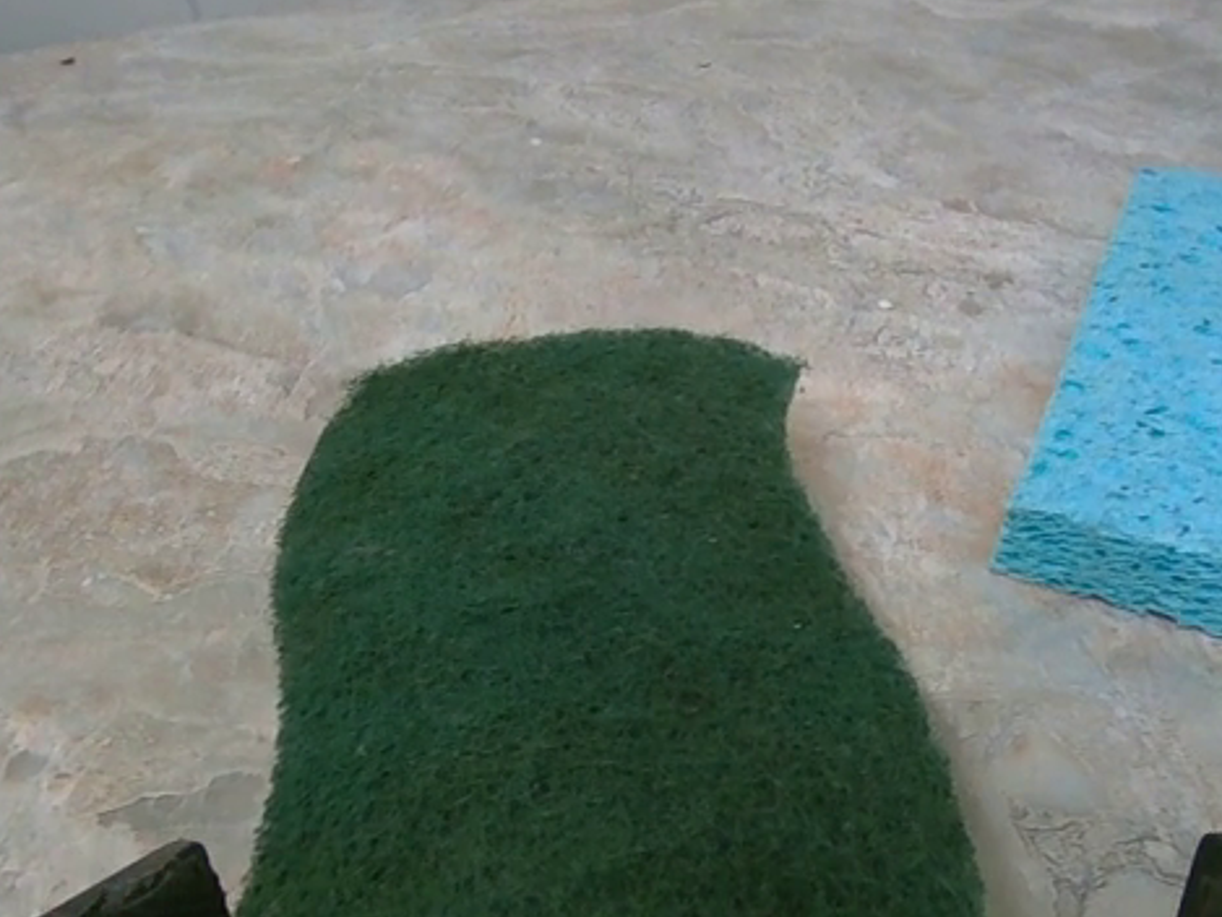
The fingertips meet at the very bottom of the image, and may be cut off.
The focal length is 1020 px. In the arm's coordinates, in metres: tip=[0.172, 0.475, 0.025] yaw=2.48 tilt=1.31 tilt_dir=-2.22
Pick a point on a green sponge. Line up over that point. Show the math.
Green sponge: at (613, 866)
Where the gripper would land: (701, 895)
Error right in the picture ~ -0.008 m
Error up in the picture ~ -0.001 m
Picture right, in the arm's axes = (cos(yaw), sin(yaw)) = (cos(2.48), sin(2.48)) = (-0.789, 0.614)
Picture up, in the arm's axes = (-sin(yaw), cos(yaw)) = (-0.614, -0.789)
Move = error right * picture right + error up * picture up = -0.008 * (-0.789, 0.614) + (-0.001) * (-0.614, -0.789) = (0.007, -0.004) m
New position = tip + move = (0.172, 0.475) + (0.007, -0.004) = (0.179, 0.471) m
Length of the move = sqrt(0.007**2 + (-0.004)**2) = 0.008 m
Lined up before moving (within 0.02 m)? 0.008 < 0.02, so yes
